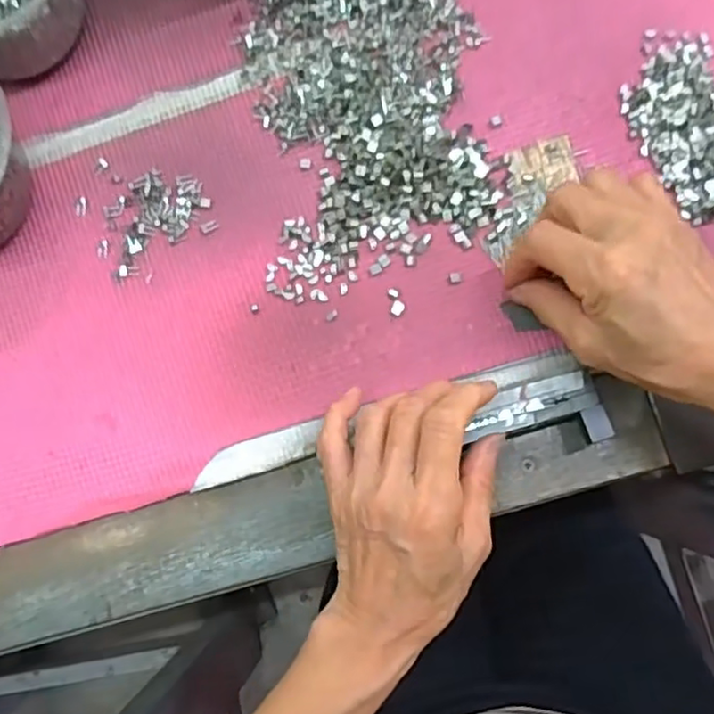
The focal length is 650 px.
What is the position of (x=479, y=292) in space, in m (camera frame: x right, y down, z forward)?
(0.068, -0.033, 0.386)

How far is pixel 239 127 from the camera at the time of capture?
42.0 centimetres

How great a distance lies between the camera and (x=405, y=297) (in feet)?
1.268

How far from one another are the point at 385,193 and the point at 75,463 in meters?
0.238

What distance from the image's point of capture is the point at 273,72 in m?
0.428

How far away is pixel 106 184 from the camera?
0.417m

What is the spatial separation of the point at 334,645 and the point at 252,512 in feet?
0.311

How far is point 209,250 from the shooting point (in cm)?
40.2

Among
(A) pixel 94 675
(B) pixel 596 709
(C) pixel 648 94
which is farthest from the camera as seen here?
(A) pixel 94 675

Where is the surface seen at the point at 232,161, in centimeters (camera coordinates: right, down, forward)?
(-7.6, -11.3, 41.5)

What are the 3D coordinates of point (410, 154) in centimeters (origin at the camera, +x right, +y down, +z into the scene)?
(2.9, -11.0, 39.6)

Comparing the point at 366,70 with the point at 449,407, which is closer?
the point at 449,407

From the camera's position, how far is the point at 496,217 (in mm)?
395

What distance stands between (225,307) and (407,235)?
0.114 m

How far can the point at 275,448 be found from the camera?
366mm

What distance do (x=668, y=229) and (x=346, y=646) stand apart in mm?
244

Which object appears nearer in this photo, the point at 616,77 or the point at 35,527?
the point at 35,527

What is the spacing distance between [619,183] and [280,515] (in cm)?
24.5

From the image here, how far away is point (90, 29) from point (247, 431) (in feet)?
0.900

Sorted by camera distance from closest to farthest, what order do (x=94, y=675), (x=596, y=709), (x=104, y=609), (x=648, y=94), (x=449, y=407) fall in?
(x=449, y=407) → (x=104, y=609) → (x=648, y=94) → (x=596, y=709) → (x=94, y=675)

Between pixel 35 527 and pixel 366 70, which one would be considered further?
pixel 366 70

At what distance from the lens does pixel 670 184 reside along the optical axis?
1.294ft

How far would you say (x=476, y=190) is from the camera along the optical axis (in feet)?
1.296
